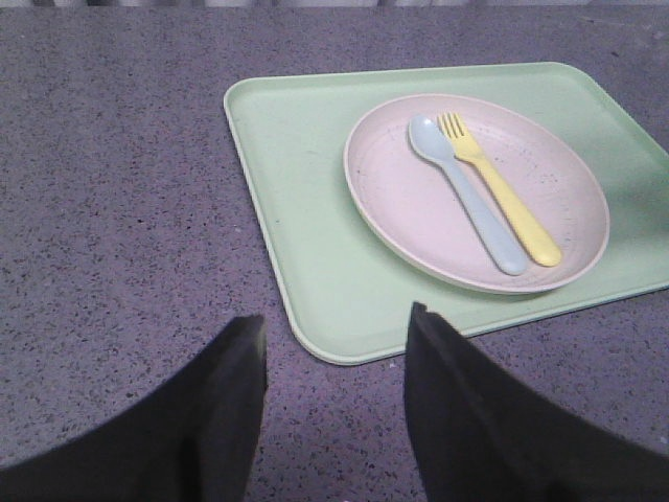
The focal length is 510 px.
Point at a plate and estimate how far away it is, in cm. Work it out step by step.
Pixel: (408, 203)
Edges: (352, 132), (599, 256)
Size in pixels = √((599 - 352)² + (256 - 132)²) = 276 px
Actual size ≈ 19.4 cm
Depth = focal length · actual size / size in pixels = 510 · 19.4 / 276 = 35.8 cm
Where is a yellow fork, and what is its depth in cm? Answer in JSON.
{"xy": [535, 240], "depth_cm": 36.9}
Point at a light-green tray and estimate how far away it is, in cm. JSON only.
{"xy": [349, 292], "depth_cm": 32.8}
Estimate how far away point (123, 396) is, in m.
0.267
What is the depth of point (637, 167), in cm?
46.2
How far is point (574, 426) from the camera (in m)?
0.072
